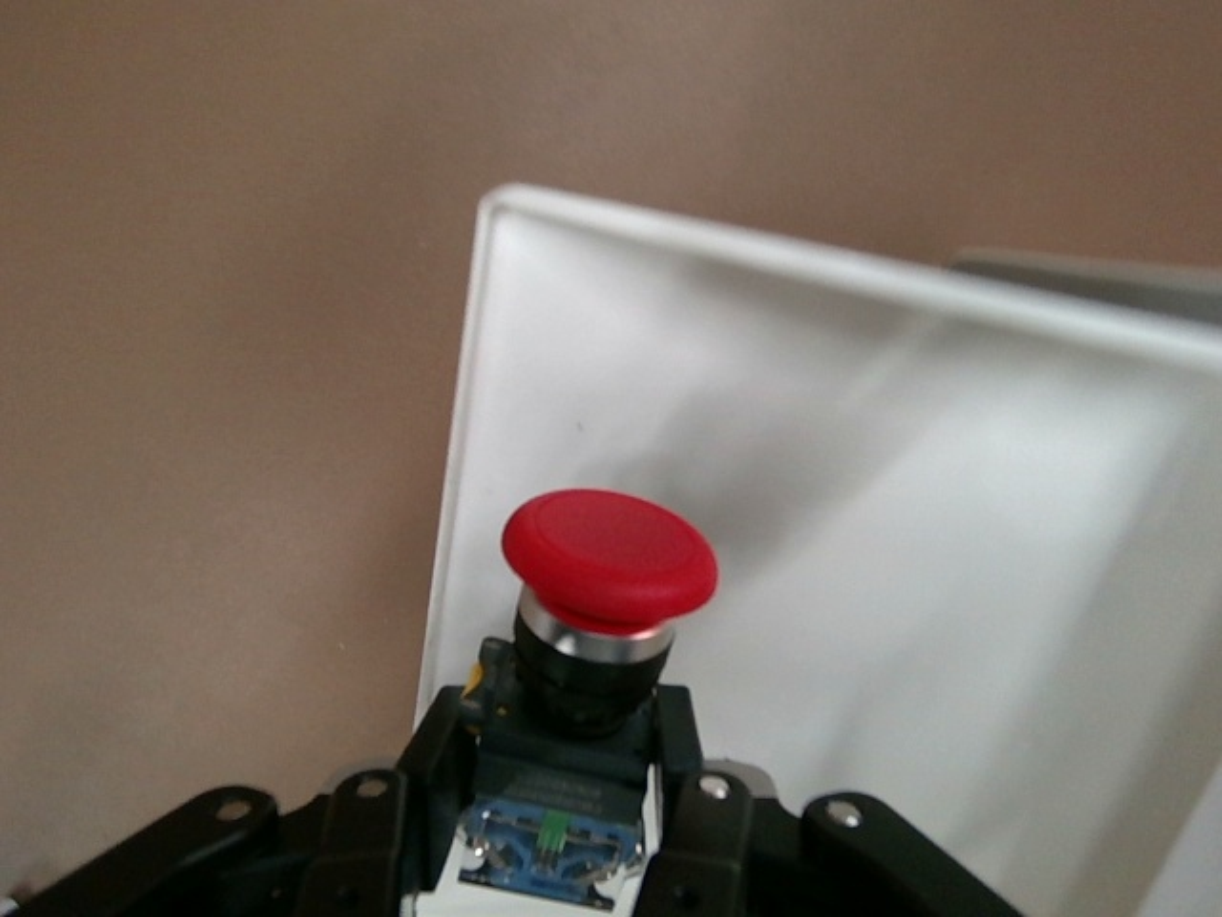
Before I pick it up, is the red-capped button wider than 1 in?
Yes.

distance camera the red-capped button
Round it.
5 in, roughly.

